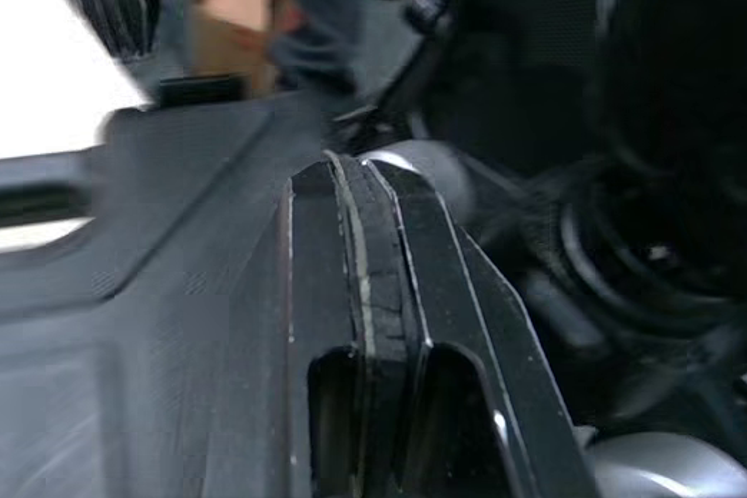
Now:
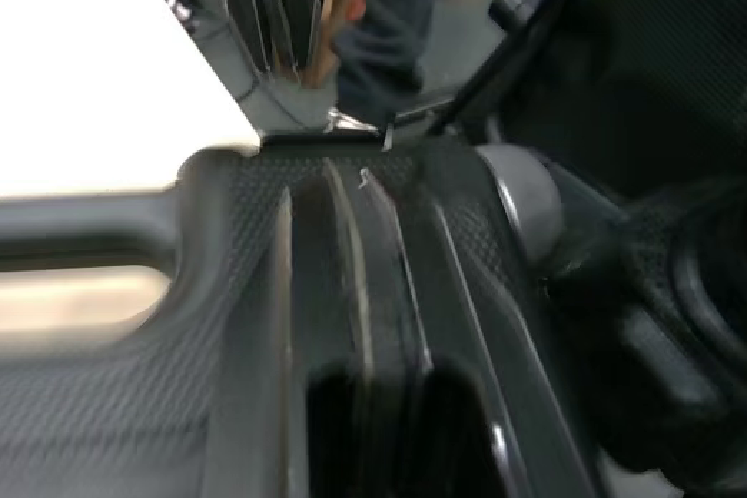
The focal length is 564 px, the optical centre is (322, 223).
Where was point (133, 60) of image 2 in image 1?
[78, 95]
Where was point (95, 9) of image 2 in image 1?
[41, 52]
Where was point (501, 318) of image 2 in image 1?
on the gripper
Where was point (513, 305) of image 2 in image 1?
on the gripper
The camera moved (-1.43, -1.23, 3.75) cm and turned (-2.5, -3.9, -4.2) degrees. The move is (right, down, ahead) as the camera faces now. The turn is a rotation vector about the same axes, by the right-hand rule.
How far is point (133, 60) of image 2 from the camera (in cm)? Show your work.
Same point in image 1: (78, 95)
Lens distortion: small
With the camera's turn undone = (78, 95) rotated by (2.5, 3.9, 4.2) degrees = (130, 57)
Shift in x = 130 − 133 = -3 px, too small to triangulate
Estimated depth ≈ 24.8 cm
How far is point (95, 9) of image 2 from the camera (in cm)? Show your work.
Same point in image 1: (41, 52)
Lens distortion: small
With the camera's turn undone = (41, 52) rotated by (2.5, 3.9, 4.2) degrees = (97, 12)
Shift in y = 12 − 9 = 3 px, too small to triangulate
Estimated depth ≈ 27.0 cm
